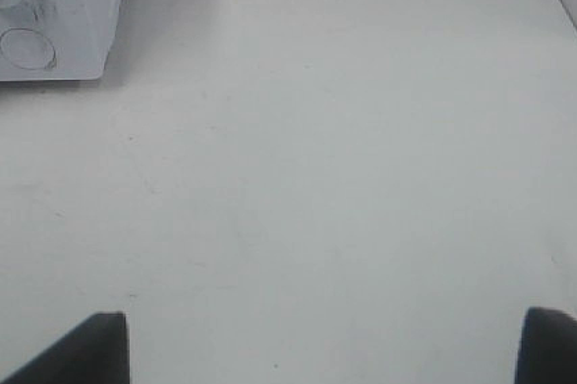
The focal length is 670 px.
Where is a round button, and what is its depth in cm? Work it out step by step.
Position in the image: (24, 48)
Edge pixels: (0, 49), (54, 49)
Size in the image = 54 - 0 = 54 px
Actual size: about 3.6 cm
Depth = focal length * actual size / size in the image = 670 * 3.6 / 54 = 44.7 cm
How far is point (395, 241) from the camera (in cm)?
43.8
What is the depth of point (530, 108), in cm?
53.0
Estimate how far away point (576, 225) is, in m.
0.455
